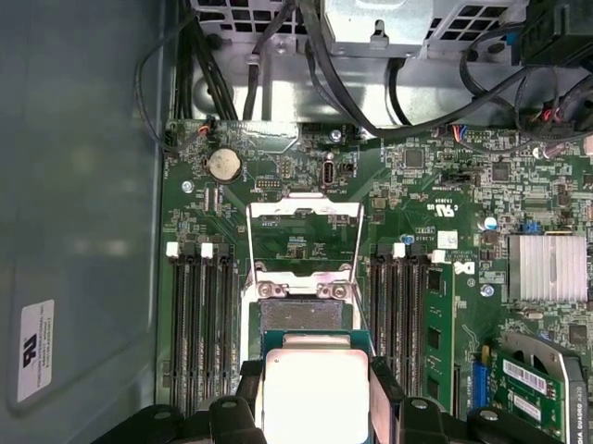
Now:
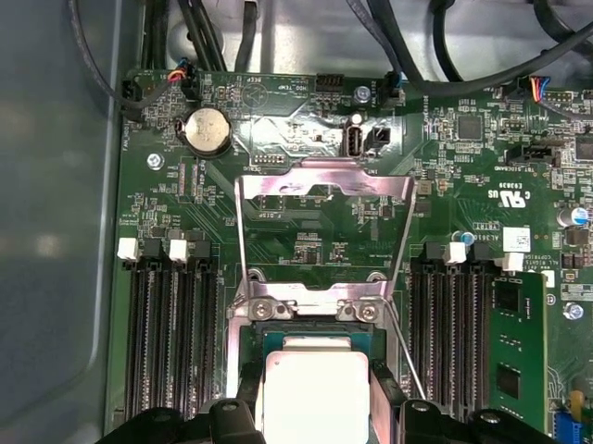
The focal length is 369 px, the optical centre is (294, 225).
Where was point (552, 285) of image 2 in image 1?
[473, 272]
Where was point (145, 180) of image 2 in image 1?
[180, 200]
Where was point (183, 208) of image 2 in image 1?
[208, 219]
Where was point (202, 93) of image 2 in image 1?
[220, 136]
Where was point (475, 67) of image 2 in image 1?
[421, 111]
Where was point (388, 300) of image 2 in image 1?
[353, 283]
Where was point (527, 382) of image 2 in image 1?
[443, 338]
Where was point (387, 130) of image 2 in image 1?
[352, 164]
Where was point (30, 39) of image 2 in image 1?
[118, 121]
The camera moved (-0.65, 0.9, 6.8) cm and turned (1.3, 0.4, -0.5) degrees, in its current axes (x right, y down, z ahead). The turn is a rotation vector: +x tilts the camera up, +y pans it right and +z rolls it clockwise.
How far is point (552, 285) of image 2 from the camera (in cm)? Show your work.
Match in image 1: (473, 272)
Lens distortion: small
With the camera's turn undone = (473, 272) rotated by (-1.3, -0.4, 0.5) degrees = (470, 282)
Disparity in x = 470 − 552 = -82 px
Pixels from centre = 470 − 294 = 176 px
Depth = (focal length × move right − pixels from centre × move ahead) / disparity = (369 × (-0.65) − 176 × 6.8) / (-82) = (-239.85 − 1196.8) / (-82) = -1436.65 / (-82) = 17.5 cm
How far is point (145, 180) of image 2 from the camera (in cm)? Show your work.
Match in image 1: (180, 200)
Lens distortion: small
With the camera's turn undone = (180, 200) rotated by (-1.3, -0.4, 0.5) degrees = (178, 207)
Disparity in x = 178 − 145 = 33 px
Pixels from centre = 178 − 294 = -116 px
Depth = (focal length × move right − pixels from centre × move ahead) / disparity = (369 × (-0.65) − (-116) × 6.8) / 33 = (-239.85 − (-788.8)) / 33 = 548.95 / 33 = 16.6 cm
